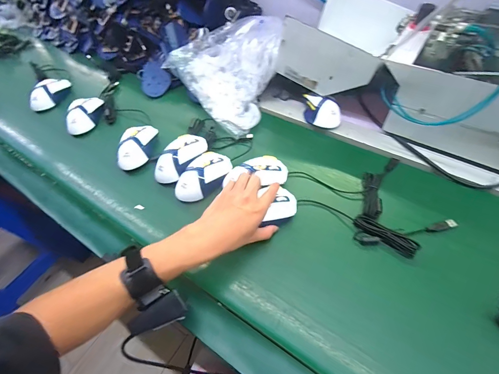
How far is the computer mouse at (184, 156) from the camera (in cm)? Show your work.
Edges: (201, 136), (157, 182)
Actual span ≈ 12.7 cm
Span in the image = √((201 - 157)² + (182 - 136)²) = 64 px
Focal length ≈ 260 px
Depth = focal length · actual span / span in the image = 260 · 12.7 / 64 = 51.6 cm
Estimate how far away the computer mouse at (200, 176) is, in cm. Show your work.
Edges: (220, 154), (183, 202)
Actual span ≈ 11.6 cm
Span in the image = √((220 - 183)² + (202 - 154)²) = 61 px
Depth = focal length · actual span / span in the image = 260 · 11.6 / 61 = 49.4 cm
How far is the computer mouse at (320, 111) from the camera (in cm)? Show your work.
Edges: (303, 113), (340, 112)
Actual span ≈ 8.3 cm
Span in the image = √((340 - 303)² + (113 - 112)²) = 37 px
Depth = focal length · actual span / span in the image = 260 · 8.3 / 37 = 58.3 cm
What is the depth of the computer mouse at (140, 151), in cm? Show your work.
Edges: (136, 126), (136, 169)
Actual span ≈ 9.1 cm
Span in the image = 169 - 126 = 43 px
Depth = focal length · actual span / span in the image = 260 · 9.1 / 43 = 55.0 cm
